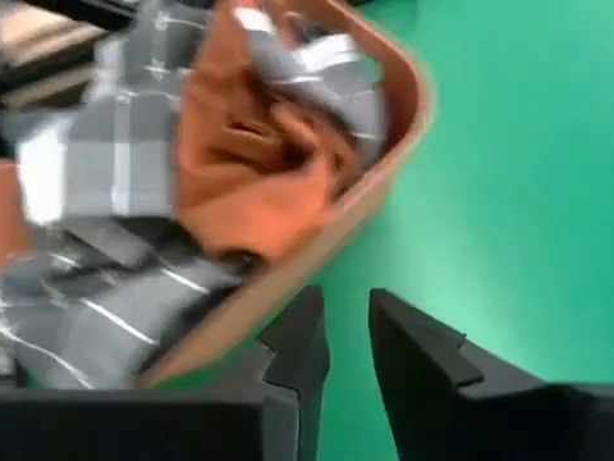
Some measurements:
- Which is closer: the spot at [609, 236], the spot at [120, 194]?
- The spot at [120, 194].
- Which object, the spot at [532, 92] or the spot at [114, 186], has more distance to the camera?
- The spot at [532, 92].
- I need to know which is nearer the camera, the spot at [216, 126] or the spot at [471, 110].
- The spot at [216, 126].
- How far away does the spot at [406, 441] sit from the point where this was shot?
- 7.7 cm.
